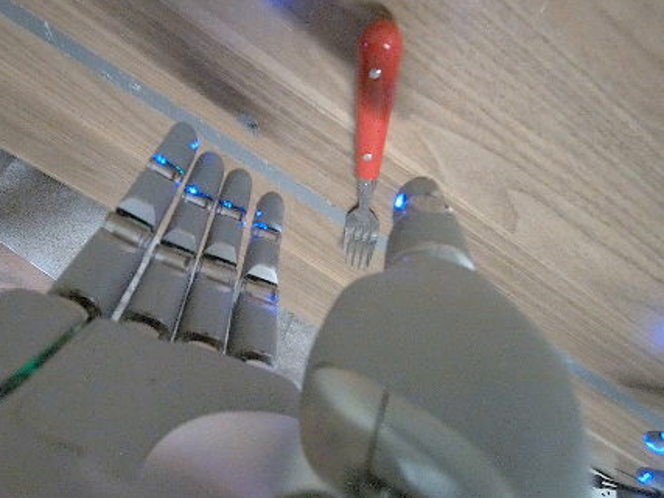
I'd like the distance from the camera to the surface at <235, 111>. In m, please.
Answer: 0.215 metres, roughly.
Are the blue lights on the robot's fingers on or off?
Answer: On
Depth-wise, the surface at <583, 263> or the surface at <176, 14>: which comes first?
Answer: The surface at <176, 14>.
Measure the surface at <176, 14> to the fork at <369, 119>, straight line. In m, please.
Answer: I get 0.113 metres.
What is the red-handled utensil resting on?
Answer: The red-handled fork is resting on a wood-grain surface.
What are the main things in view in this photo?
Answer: Robot hand, red-handled fork, wooden surface
